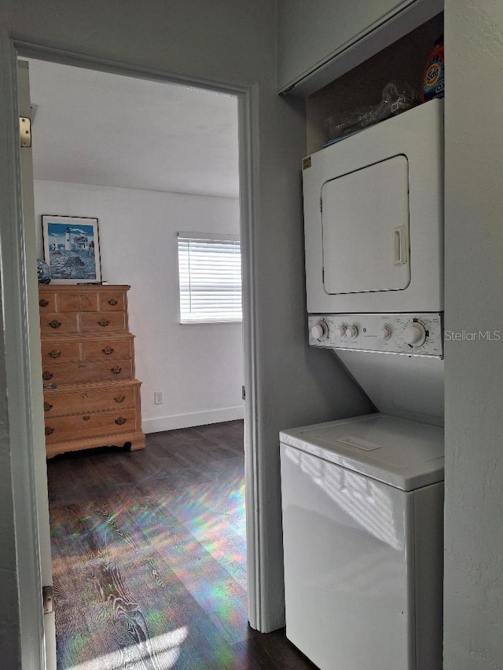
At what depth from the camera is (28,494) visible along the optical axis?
140 centimetres

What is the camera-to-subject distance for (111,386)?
13.8 ft

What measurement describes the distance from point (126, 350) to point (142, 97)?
7.52 ft

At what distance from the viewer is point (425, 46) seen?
1938mm

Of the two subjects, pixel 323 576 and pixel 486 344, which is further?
pixel 323 576

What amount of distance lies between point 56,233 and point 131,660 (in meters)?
3.58

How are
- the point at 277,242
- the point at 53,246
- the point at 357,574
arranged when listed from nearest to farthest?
1. the point at 357,574
2. the point at 277,242
3. the point at 53,246

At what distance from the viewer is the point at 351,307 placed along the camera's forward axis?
5.26 feet

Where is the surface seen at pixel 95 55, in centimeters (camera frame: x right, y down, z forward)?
(-48, -86, 148)

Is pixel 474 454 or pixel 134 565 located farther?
pixel 134 565

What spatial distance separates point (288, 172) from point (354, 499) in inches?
46.1

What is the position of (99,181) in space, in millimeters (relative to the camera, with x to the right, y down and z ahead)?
(-1373, -1383, 4371)

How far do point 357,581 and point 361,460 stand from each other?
1.17 ft

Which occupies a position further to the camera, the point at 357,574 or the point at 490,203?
the point at 357,574

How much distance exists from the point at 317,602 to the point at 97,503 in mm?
2013

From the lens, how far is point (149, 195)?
4742 mm

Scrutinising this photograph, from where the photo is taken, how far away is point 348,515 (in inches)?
55.8

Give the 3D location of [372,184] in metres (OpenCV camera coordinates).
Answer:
(0.37, -0.46, 1.48)

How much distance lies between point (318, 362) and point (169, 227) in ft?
11.1

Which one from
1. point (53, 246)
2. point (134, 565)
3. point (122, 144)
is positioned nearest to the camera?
point (134, 565)

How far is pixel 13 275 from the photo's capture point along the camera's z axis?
1365 millimetres

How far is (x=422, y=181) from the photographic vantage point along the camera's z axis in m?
1.31

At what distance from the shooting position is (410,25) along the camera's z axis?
4.42 ft
